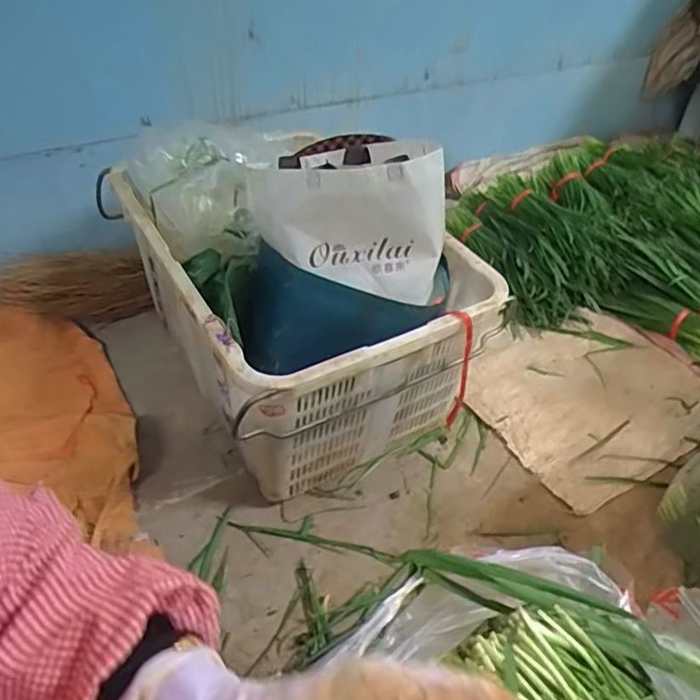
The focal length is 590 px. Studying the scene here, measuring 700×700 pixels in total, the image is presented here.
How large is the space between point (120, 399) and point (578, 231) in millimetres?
1173

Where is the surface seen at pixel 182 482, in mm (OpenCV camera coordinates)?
(-303, 240, 1071)

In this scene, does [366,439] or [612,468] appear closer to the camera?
[366,439]

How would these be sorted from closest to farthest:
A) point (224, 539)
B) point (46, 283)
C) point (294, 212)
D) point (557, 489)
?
point (294, 212)
point (224, 539)
point (557, 489)
point (46, 283)

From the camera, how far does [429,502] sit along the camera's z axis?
3.467 ft

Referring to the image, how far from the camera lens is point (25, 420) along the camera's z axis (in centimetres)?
115.4

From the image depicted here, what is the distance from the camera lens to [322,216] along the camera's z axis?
0.835 metres

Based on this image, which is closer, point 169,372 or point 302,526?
point 302,526

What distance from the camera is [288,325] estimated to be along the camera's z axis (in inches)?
36.61

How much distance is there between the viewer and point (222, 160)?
1084mm

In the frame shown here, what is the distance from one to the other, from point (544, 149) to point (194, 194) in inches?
57.30

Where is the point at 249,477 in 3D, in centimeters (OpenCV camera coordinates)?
(-18.1, 22.8, 106.5)

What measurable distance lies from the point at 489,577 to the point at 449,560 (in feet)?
0.119

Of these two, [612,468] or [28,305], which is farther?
[28,305]

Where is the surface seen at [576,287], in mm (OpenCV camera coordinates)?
(555, -153, 1453)

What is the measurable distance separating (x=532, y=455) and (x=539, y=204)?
0.765 m

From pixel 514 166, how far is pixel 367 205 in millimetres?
1354

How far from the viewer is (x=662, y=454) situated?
117.5 cm

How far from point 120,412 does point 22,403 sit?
22.7 centimetres

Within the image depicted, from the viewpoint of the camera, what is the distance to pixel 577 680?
1.426ft

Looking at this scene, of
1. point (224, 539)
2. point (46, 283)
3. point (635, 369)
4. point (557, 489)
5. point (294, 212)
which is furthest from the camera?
point (635, 369)

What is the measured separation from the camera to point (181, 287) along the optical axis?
36.33 inches

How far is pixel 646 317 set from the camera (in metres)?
1.449
